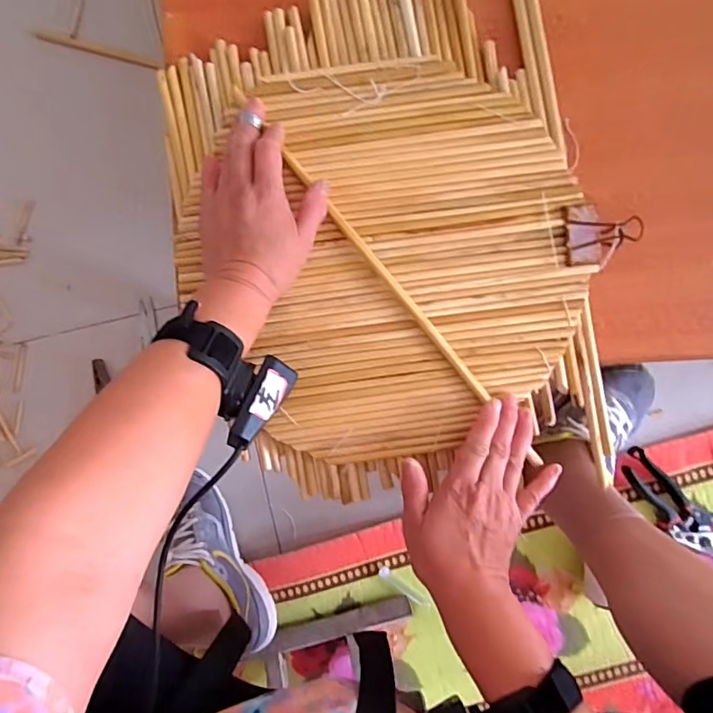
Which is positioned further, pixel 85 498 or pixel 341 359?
pixel 341 359

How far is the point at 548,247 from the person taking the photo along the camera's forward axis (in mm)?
440

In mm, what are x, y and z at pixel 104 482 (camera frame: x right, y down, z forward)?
(-135, 67, 261)

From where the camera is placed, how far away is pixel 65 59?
70.6 centimetres

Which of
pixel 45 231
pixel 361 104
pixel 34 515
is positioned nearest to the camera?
pixel 34 515

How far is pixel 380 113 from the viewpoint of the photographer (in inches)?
17.31

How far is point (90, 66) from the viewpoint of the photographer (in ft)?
2.319

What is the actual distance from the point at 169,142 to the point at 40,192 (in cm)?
37.5

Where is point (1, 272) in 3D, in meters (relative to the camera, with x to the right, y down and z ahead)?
(-0.510, -0.120, 0.704)

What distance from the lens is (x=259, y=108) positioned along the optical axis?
0.424 meters

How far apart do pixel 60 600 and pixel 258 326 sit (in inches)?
9.09

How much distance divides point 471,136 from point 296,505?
506mm

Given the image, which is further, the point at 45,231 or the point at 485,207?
the point at 45,231

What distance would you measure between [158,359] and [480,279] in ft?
0.887

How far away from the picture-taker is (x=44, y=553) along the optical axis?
22.4 centimetres

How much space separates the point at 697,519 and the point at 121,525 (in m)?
0.708

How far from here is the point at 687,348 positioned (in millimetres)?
464

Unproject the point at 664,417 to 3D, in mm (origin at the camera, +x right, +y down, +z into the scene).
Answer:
(403, 82, 690)

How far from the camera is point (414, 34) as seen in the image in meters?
0.448

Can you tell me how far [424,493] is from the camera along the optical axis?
1.314 ft

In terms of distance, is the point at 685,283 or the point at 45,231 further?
the point at 45,231

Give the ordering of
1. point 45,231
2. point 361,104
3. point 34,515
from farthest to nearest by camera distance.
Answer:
point 45,231, point 361,104, point 34,515

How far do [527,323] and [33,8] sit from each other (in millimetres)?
812
